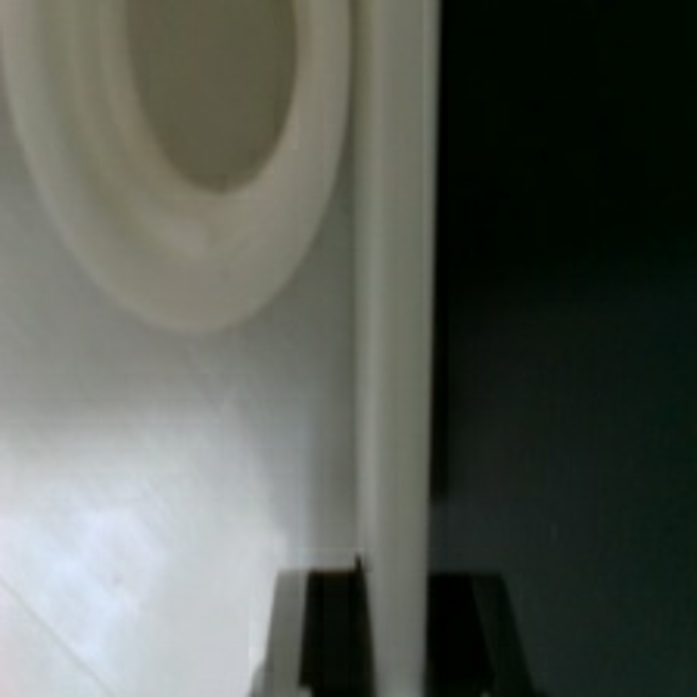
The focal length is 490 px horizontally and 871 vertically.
If I'm looking through this camera, how far away is the spot at pixel x=539, y=521? Round it. Tell me briefly.
Answer: Close to 5 inches.
Tell me the distance between the camera and the spot at pixel x=546, y=424. Round it. Answer in a sentence.
Answer: The spot at pixel x=546, y=424 sits about 4 inches away.
I'd like the distance from the camera to the spot at pixel x=549, y=614. Round it. Tell me briefly.
Answer: About 5 inches.
Depth of the spot at pixel x=505, y=465 from the viewer? Round it. Tell me briefly.
Answer: Somewhere near 4 inches.
Estimate how far the spot at pixel x=486, y=73 lies from the spot at pixel x=4, y=605 in the physical scene. Round it. Tell me briefly.
Answer: 4 inches or so.
